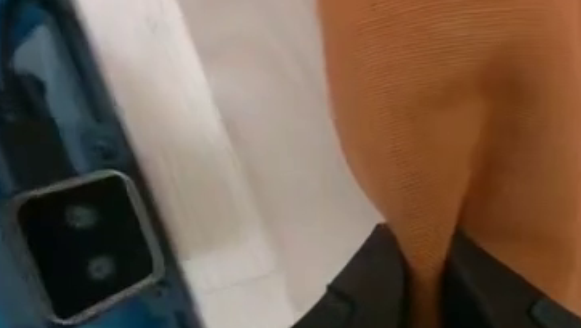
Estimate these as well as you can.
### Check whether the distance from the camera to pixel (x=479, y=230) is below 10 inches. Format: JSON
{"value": true}

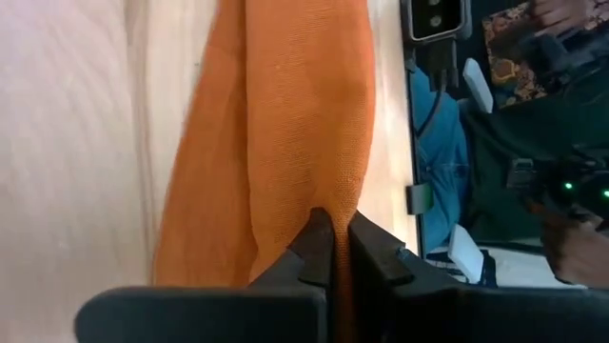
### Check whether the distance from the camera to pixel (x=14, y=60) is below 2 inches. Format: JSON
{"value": false}

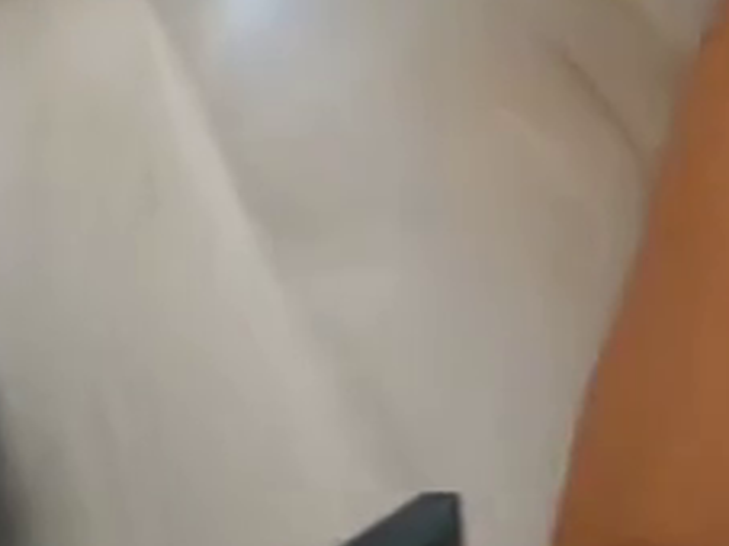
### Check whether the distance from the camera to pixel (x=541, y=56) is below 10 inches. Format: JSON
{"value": true}

